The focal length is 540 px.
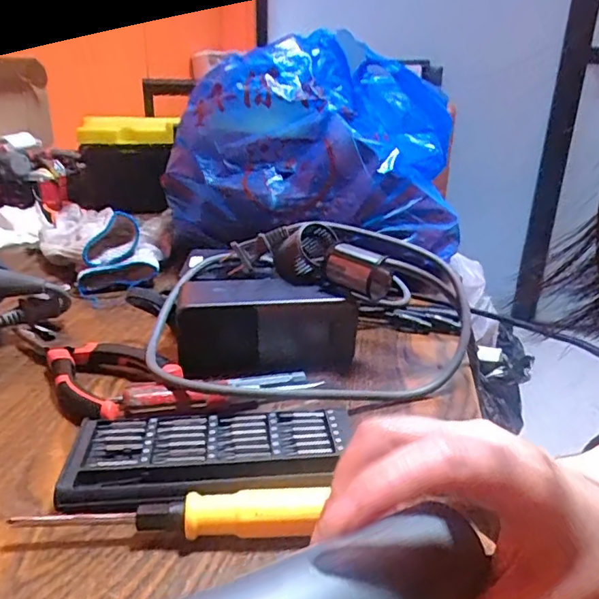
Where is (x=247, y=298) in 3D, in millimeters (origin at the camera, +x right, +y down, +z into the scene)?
(-37, -1, 385)

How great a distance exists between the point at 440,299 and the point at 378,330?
9.3 cm

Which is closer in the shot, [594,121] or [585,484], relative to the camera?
[585,484]

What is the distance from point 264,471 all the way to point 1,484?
0.457 ft

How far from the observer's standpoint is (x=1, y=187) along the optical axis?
79.3 centimetres

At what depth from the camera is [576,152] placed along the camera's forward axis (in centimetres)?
164.2

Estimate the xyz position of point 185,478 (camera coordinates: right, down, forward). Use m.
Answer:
(-0.058, 0.092, 0.278)

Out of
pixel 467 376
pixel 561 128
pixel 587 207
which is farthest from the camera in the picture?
pixel 587 207

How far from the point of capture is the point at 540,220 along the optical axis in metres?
1.742

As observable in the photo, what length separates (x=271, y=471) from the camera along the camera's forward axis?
0.283 m

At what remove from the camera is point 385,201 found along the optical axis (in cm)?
48.6

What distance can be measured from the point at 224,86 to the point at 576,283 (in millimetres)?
1601

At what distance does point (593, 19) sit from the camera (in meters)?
1.422

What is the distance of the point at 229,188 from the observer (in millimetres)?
513

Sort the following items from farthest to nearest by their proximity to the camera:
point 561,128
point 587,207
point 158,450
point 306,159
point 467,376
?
point 587,207 → point 561,128 → point 306,159 → point 467,376 → point 158,450

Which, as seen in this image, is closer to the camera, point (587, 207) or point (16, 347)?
point (16, 347)

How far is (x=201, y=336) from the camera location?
0.384 meters

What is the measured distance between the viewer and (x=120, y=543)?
0.253 metres

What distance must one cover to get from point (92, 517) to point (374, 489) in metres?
0.160

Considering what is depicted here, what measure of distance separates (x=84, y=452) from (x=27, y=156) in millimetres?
609

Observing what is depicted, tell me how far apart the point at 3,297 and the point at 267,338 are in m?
0.208

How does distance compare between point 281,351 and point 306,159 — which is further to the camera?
point 306,159

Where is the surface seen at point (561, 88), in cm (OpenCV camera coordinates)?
(71.6, -57.5, 147.8)
